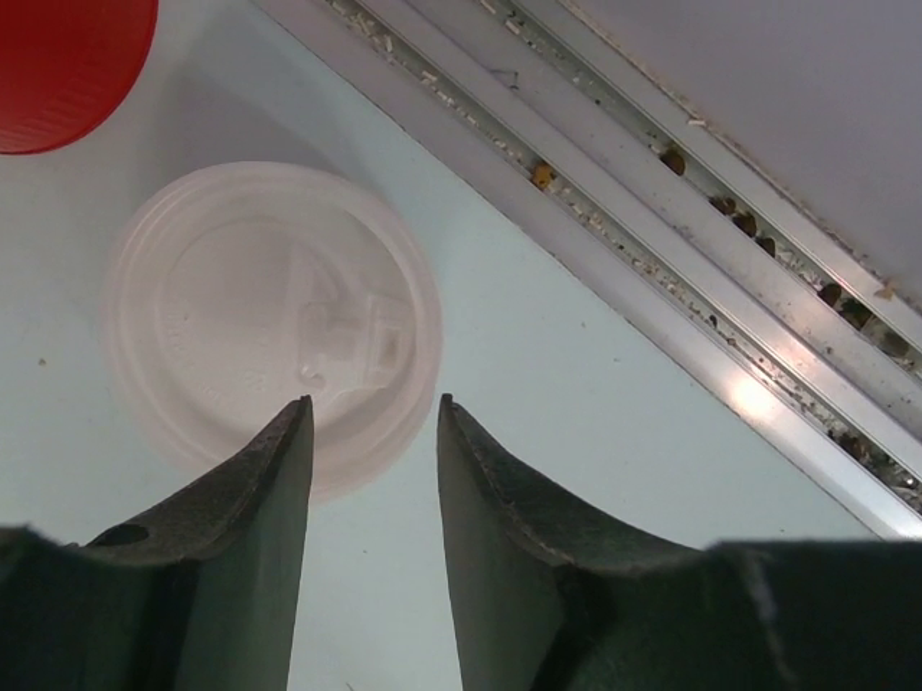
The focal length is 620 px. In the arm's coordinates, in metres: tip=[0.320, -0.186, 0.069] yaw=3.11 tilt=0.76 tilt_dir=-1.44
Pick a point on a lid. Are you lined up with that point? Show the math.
Lid: at (274, 305)
Spot straight below the gripper: (386, 393)
Gap right in the picture ≈ -0.033 m
Gap up in the picture ≈ 0.024 m
Picture right, in the arm's axes = (cos(yaw), sin(yaw)) = (cos(3.11), sin(3.11)) = (-1.000, 0.032)
Picture up, in the arm's axes = (-sin(yaw), cos(yaw)) = (-0.032, -1.000)
Move = gap right × picture right + gap up × picture up = -0.033 × (-1.000, 0.032) + 0.024 × (-0.032, -1.000) = (0.032, -0.025) m
Goal = tip + move = (0.320, -0.186) + (0.032, -0.025) = (0.352, -0.211) m
Length of the move = √(0.032² + (-0.025)²) = 0.041 m
Lined up (within 0.02 m)? 0.041 ≥ 0.02, so no
